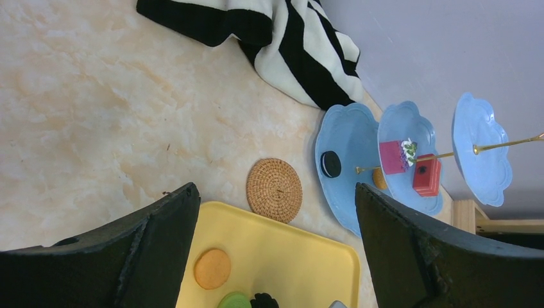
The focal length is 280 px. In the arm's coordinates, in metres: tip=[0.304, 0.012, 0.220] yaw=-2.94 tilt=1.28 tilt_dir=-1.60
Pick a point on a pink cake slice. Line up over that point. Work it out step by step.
Pink cake slice: pixel (391, 153)
Going straight down, the gripper lands at: (164, 219)
Offset right in the image ≈ 0.266 m
Offset up in the image ≈ 0.099 m
Image right, in the arm's axes = (cos(yaw), sin(yaw)) = (cos(-2.94), sin(-2.94)) = (-0.980, -0.200)
Image up, in the arm's axes = (-sin(yaw), cos(yaw)) = (0.200, -0.980)
Move = offset right · image right + offset up · image up = 0.266 · (-0.980, -0.200) + 0.099 · (0.200, -0.980) = (-0.241, -0.150) m
New position = tip + move = (0.304, 0.012) + (-0.241, -0.150) = (0.063, -0.138) m
Length of the move = √((-0.241)² + (-0.150)²) = 0.284 m
Lined up to begin with (within 0.02 m)? 0.284 ≥ 0.02, so no
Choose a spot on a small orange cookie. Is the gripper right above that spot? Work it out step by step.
Small orange cookie: pixel (212, 265)
Going straight down, the gripper lands at: (164, 219)
Offset right in the image ≈ 0.055 m
Offset up in the image ≈ -0.048 m
Image right, in the arm's axes = (cos(yaw), sin(yaw)) = (cos(-2.94), sin(-2.94)) = (-0.980, -0.200)
Image up, in the arm's axes = (-sin(yaw), cos(yaw)) = (0.200, -0.980)
Move = offset right · image right + offset up · image up = 0.055 · (-0.980, -0.200) + (-0.048) · (0.200, -0.980) = (-0.064, 0.036) m
New position = tip + move = (0.304, 0.012) + (-0.064, 0.036) = (0.240, 0.048) m
Length of the move = √((-0.064)² + 0.036²) = 0.073 m
Lined up (within 0.02 m)? 0.073 ≥ 0.02, so no
